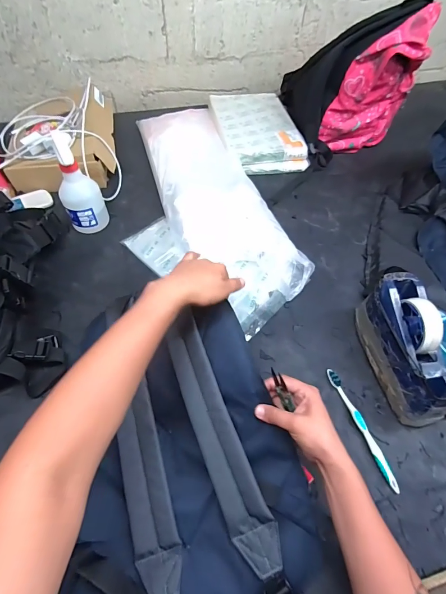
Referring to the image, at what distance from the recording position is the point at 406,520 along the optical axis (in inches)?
15.97

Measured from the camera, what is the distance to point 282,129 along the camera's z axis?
0.843m

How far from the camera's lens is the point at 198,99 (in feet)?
3.379

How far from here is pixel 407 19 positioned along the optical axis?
609 mm

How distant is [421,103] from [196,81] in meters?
0.760

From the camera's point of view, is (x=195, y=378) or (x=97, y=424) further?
(x=195, y=378)

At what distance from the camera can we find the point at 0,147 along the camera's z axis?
72.7 cm

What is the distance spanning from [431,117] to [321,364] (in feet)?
3.136

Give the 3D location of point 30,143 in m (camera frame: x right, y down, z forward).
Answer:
(-0.417, -0.333, 0.678)

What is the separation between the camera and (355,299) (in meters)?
0.604

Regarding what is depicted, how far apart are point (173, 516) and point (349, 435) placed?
0.879ft

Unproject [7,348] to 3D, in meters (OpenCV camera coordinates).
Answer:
(-0.313, 0.074, 0.453)

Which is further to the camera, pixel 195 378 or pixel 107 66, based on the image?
pixel 107 66

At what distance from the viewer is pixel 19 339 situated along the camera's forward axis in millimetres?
490

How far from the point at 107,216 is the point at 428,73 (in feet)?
4.247

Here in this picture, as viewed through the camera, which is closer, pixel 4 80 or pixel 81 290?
pixel 81 290

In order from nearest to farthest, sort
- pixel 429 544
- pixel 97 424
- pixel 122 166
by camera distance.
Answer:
pixel 97 424, pixel 429 544, pixel 122 166

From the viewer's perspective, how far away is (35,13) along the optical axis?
80.0cm

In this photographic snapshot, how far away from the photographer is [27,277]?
489 mm

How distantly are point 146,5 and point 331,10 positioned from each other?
539mm

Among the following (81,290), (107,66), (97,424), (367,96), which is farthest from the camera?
(107,66)

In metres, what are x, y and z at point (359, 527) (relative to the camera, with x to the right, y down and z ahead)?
(0.146, 0.246, 0.334)

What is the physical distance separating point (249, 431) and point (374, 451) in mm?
190
